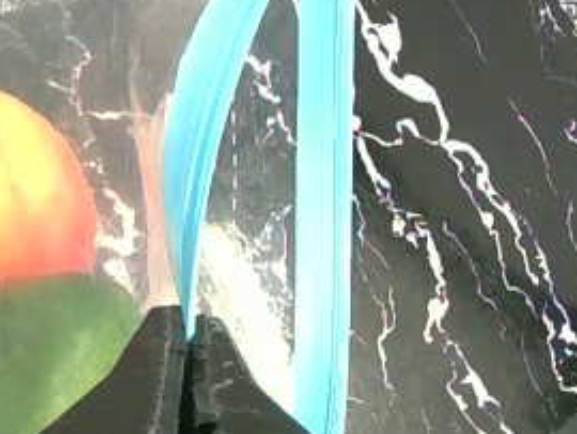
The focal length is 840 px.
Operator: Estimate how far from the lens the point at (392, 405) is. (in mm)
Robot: I'd estimate 355 mm.
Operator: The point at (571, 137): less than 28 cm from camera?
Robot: no
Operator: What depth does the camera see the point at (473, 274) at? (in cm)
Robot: Looks like 39.5 cm.
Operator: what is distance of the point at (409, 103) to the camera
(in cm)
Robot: Roughly 39.8 cm.
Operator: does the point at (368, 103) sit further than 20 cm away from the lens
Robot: yes
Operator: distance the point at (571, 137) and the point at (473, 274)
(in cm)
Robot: ~10.7 cm
